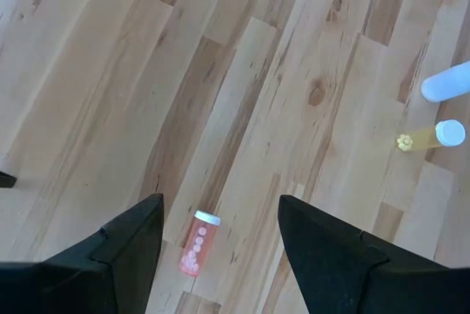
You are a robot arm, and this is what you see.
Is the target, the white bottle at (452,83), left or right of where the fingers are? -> Looks like right.
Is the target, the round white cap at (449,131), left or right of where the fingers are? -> Looks like right.
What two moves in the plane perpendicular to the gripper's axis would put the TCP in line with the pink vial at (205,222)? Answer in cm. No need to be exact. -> To line the gripper up with the pink vial at (205,222) in its own frame, it should move 1 centimetre left and 11 centimetres down.
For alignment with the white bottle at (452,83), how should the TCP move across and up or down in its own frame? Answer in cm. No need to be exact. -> The gripper should go 28 centimetres right and 3 centimetres up.
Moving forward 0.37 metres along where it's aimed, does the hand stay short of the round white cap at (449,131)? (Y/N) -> N
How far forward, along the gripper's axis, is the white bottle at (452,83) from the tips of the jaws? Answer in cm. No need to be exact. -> Approx. 24 centimetres.
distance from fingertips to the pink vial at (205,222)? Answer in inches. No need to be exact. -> About 8 inches from the pink vial at (205,222).
